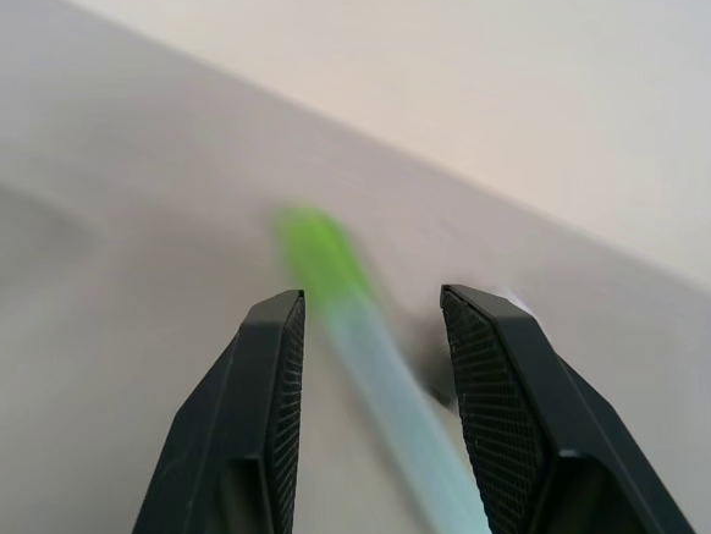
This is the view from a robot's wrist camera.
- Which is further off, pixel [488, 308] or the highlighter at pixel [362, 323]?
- The highlighter at pixel [362, 323].
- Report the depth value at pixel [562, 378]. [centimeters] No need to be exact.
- 6 cm.
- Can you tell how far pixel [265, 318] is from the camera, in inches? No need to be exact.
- 3 in.
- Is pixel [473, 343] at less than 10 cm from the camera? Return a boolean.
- True
